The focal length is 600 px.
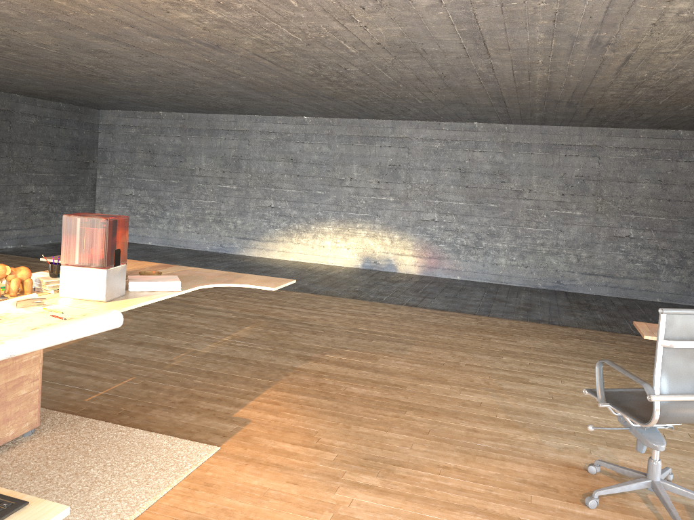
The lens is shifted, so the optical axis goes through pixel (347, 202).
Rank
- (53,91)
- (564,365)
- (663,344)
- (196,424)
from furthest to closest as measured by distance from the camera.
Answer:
(53,91)
(564,365)
(196,424)
(663,344)

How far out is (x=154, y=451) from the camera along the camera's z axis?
311 cm

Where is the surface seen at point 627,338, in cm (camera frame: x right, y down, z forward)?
(293, 143, 626)

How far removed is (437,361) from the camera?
5.04 metres

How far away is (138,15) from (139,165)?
8.10 m

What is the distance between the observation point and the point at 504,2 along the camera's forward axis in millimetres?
3293

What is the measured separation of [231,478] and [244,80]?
188 inches

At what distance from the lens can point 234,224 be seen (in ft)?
36.6

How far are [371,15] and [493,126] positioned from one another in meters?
6.39

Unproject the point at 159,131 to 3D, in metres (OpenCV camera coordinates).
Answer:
(-3.63, -1.36, 11.60)

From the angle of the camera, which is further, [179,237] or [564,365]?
[179,237]

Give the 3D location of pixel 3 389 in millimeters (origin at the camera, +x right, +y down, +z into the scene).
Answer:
(-1707, 932, 2969)

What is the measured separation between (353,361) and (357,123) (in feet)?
20.1

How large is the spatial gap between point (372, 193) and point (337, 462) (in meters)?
7.38

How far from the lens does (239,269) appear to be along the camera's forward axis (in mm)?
9461

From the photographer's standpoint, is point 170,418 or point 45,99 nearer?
point 170,418

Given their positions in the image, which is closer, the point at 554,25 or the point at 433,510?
the point at 433,510

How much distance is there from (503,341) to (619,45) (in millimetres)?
3002

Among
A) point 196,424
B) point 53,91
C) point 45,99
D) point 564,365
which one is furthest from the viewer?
point 45,99

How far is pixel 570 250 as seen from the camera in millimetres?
9407

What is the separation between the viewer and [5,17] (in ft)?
14.6

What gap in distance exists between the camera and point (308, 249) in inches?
422

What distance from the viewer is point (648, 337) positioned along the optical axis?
328cm
